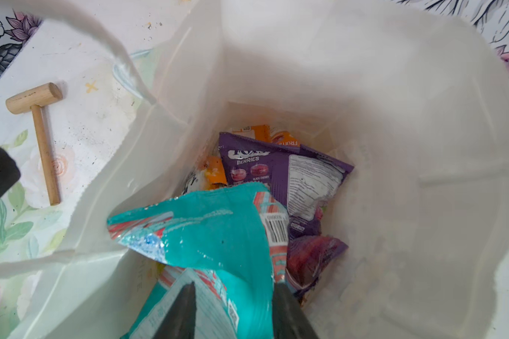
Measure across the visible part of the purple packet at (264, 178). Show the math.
Real span ≈ 10.4 cm
Opposite edges: (222, 160), (325, 204)
Span in pixels = √((325 − 222)² + (204 − 160)²) = 112 px
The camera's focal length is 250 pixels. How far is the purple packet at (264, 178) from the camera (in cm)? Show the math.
Distance from the camera = focal length × real span / span in pixels = 250 × 10.4 / 112 = 23.2 cm
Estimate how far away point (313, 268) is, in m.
0.204
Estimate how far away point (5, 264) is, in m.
0.363
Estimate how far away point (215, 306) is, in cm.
15.2
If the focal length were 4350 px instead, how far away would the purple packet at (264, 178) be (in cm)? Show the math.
Distance from the camera = focal length × real span / span in pixels = 4350 × 10.4 / 112 = 403.9 cm
